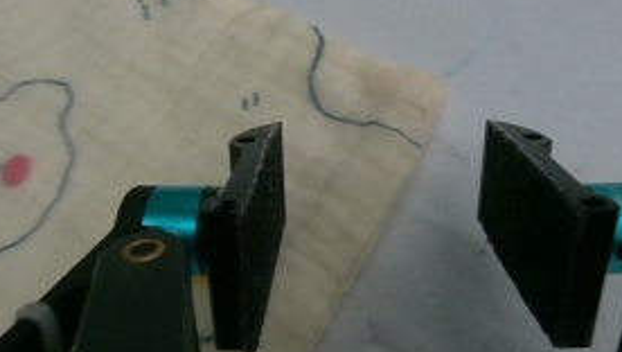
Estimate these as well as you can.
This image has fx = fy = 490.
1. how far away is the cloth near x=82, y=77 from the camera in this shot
It's roughly 14 cm from the lens.
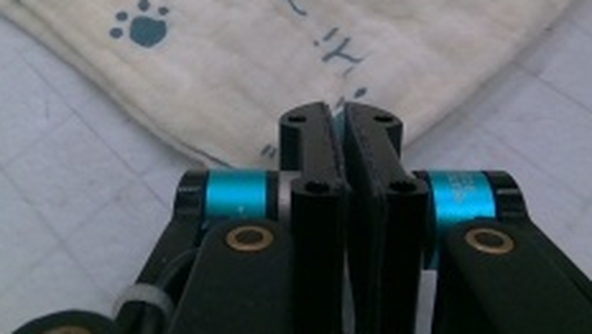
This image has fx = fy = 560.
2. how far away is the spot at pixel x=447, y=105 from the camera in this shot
It's roughly 13 cm from the lens.
